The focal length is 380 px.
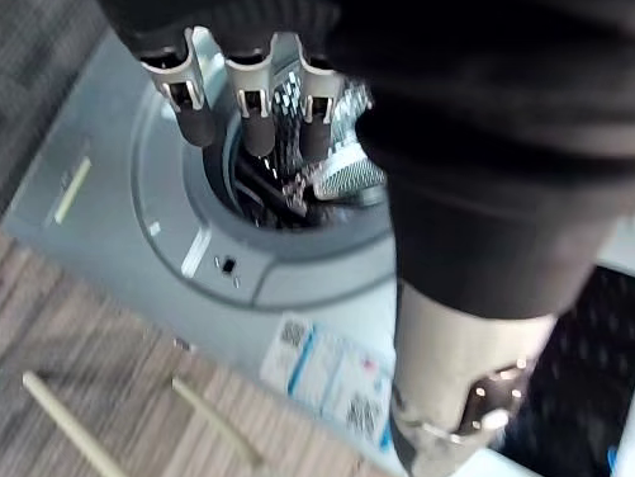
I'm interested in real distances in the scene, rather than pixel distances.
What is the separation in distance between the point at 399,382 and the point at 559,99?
0.087 meters

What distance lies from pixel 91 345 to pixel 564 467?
2.630ft

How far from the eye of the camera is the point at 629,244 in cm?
26.4

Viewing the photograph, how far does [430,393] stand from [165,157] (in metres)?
0.446

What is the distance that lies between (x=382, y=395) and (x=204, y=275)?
203 millimetres

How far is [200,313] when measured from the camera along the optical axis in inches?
14.57

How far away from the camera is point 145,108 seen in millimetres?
513

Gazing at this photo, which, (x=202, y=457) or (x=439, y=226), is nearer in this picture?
(x=439, y=226)

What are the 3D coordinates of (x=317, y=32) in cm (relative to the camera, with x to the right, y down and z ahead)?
(0.0, -3.4, 6.3)

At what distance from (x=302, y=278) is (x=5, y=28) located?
0.566 m

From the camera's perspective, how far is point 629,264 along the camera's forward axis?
26.3 cm

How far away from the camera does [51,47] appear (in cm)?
55.9

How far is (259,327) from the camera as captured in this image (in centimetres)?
33.9

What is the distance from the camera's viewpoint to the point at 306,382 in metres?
0.311

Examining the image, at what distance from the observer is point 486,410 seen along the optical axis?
0.104m

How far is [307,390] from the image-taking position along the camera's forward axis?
30.8cm

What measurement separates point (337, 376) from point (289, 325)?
5.8 cm

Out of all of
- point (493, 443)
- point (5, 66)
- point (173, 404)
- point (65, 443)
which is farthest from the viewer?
point (173, 404)

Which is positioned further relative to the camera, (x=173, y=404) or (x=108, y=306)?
(x=173, y=404)

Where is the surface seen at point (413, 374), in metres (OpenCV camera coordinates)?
(0.025, 0.035, 0.101)

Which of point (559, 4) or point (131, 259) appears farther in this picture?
point (131, 259)

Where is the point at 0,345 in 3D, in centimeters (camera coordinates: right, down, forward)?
(-52.7, 17.8, 61.6)

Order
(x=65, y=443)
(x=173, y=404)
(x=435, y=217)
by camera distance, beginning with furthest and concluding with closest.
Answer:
1. (x=173, y=404)
2. (x=65, y=443)
3. (x=435, y=217)
